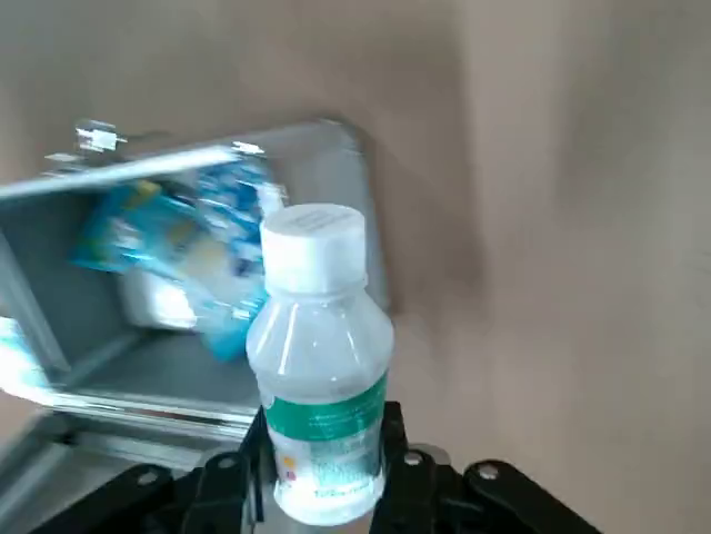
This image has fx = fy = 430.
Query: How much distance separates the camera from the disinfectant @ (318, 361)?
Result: 4 inches
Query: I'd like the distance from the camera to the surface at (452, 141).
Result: 11 inches
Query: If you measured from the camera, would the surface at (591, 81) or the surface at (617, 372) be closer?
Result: the surface at (591, 81)
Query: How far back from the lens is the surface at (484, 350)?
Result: 13 inches
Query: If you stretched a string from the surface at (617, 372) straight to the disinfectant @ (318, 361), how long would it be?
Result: 10 inches
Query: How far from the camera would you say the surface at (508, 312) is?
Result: 12 inches
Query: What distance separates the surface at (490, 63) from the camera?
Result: 10 inches
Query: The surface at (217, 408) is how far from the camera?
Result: 11 inches
